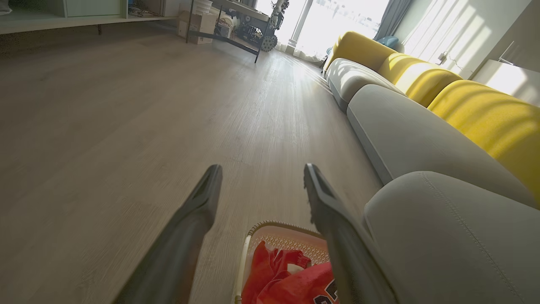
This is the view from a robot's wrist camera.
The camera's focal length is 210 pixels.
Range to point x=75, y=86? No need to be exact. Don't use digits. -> Three feet.
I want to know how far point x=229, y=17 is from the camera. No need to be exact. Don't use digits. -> Nine feet.
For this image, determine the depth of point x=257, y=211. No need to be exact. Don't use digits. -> Two feet.
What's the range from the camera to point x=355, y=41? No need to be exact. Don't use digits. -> Nine feet.
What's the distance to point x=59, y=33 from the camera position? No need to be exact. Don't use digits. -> Four feet.
